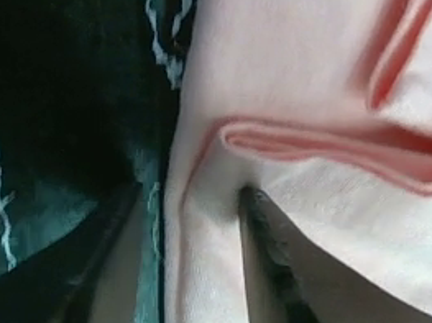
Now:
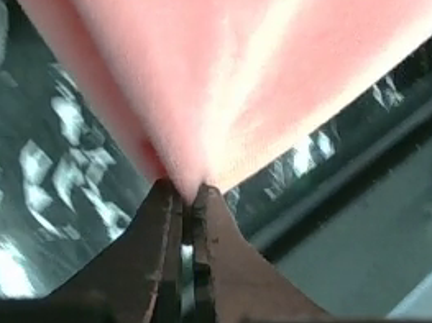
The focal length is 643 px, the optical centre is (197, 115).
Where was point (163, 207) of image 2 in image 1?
on the gripper
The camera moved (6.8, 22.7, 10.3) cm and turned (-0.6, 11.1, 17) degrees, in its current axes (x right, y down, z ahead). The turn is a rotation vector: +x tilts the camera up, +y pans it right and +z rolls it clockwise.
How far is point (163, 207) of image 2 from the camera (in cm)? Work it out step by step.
Match in image 1: it moves with the camera, so can't triangulate
Depth: about 12.2 cm
